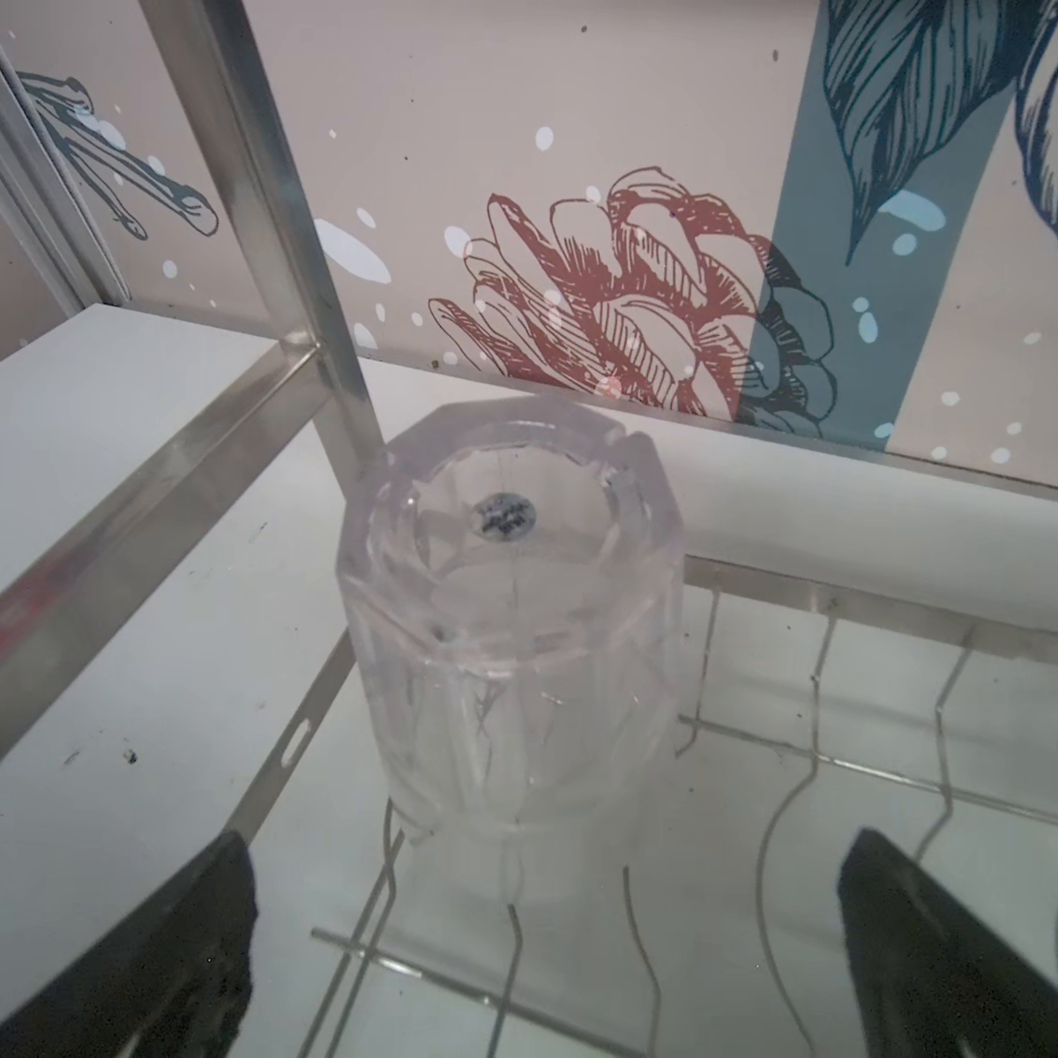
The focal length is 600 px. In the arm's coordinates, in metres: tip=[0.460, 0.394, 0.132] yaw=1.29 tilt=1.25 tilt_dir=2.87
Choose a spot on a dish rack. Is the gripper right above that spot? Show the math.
Dish rack: pixel (909, 747)
Spot straight below the gripper: (557, 995)
Error right in the image ≈ 0.132 m
Error up in the image ≈ 0.068 m
Image right, in the arm's axes = (cos(yaw), sin(yaw)) = (cos(1.29), sin(1.29)) = (0.277, 0.961)
Image up, in the arm's axes = (-sin(yaw), cos(yaw)) = (-0.961, 0.277)
Move = error right * image right + error up * image up = 0.132 * (0.277, 0.961) + 0.068 * (-0.961, 0.277) = (-0.029, 0.146) m
New position = tip + move = (0.460, 0.394) + (-0.029, 0.146) = (0.431, 0.540) m
Distance to move = sqrt((-0.029)^2 + 0.146^2) = 0.149 m
Lined up (within 0.02 m)? 0.149 >= 0.02, so no
